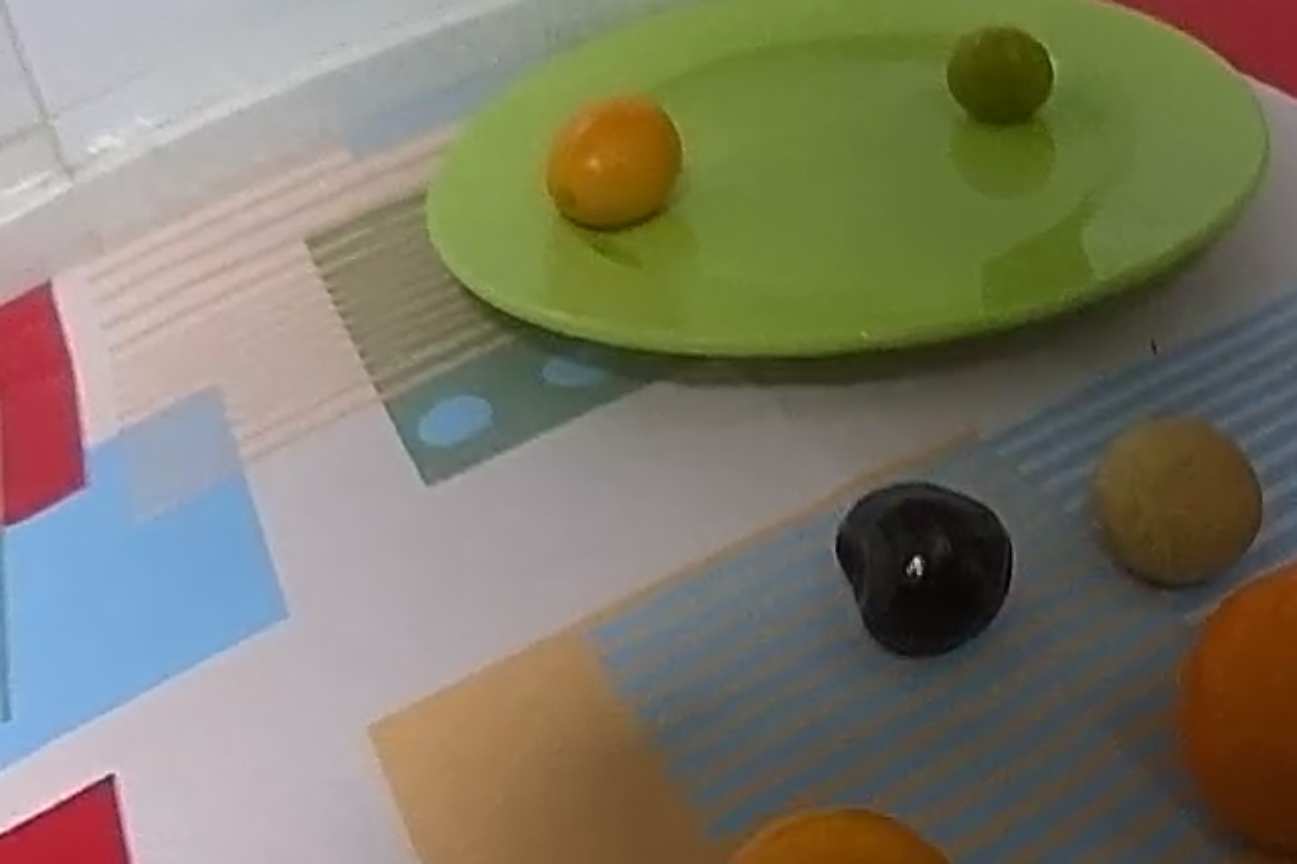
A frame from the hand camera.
The camera sees the lime at a depth of 31.7 centimeters.
To fit around the little orange fruit, the fingers should spread 3.6 centimeters.
Along the camera's viewing axis, the little orange fruit is 28.9 centimeters out.
